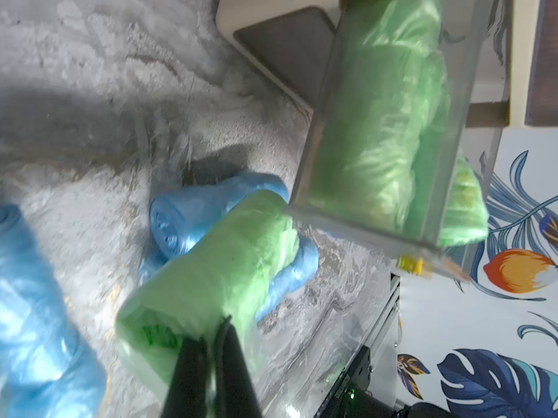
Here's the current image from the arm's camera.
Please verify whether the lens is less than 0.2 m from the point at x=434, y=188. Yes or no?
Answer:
yes
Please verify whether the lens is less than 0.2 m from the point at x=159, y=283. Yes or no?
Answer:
yes
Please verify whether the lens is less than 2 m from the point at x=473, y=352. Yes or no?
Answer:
yes
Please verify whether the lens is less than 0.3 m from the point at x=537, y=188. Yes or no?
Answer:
no
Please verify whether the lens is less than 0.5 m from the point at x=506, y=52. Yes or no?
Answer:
yes
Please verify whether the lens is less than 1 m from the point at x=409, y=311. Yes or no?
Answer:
yes
